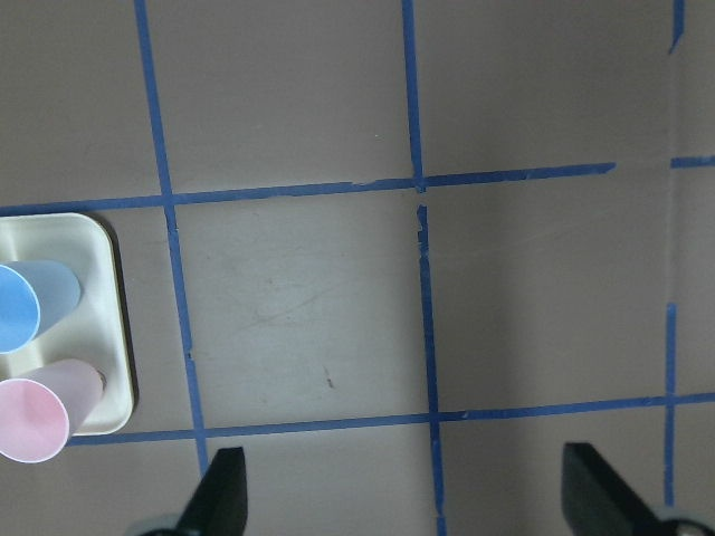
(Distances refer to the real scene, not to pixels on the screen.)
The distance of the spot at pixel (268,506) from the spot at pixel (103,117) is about 42.1 centimeters.
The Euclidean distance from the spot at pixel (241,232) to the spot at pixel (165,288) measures 9.4 centimeters.
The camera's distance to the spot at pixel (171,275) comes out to 50.5 centimeters.
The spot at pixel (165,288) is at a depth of 50.7 centimeters.
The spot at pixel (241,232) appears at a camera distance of 49.8 centimeters.
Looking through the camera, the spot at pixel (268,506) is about 54.6 centimeters away.
